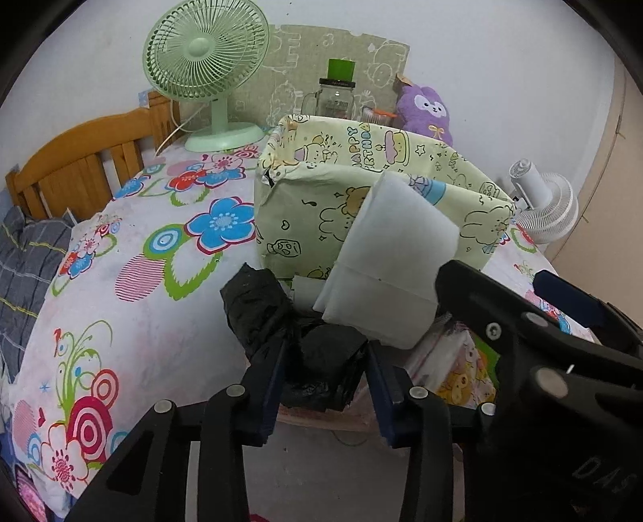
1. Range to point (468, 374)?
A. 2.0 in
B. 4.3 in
B.
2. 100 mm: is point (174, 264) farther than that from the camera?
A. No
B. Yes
B.
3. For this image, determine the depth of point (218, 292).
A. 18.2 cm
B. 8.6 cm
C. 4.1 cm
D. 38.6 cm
A.
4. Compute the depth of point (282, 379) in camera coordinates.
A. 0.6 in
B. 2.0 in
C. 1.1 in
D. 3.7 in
D.
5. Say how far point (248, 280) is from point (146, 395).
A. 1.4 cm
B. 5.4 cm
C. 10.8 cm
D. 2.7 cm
C.
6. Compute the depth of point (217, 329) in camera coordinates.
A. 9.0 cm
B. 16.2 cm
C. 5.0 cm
B.
